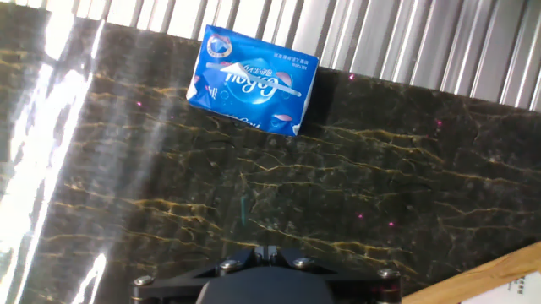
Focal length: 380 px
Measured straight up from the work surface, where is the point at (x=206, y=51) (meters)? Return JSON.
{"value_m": 0.049}
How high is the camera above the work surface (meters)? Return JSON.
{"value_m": 0.490}
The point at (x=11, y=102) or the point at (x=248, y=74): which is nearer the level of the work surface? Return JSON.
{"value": "point at (x=11, y=102)"}
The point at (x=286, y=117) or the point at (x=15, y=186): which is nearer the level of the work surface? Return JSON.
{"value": "point at (x=15, y=186)"}
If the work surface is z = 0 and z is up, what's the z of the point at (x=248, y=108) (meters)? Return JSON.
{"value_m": 0.046}
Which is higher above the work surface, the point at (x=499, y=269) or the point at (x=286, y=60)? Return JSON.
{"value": "point at (x=286, y=60)"}
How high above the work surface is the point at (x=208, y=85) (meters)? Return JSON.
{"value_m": 0.048}
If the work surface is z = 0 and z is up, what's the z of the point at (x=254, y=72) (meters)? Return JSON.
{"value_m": 0.053}
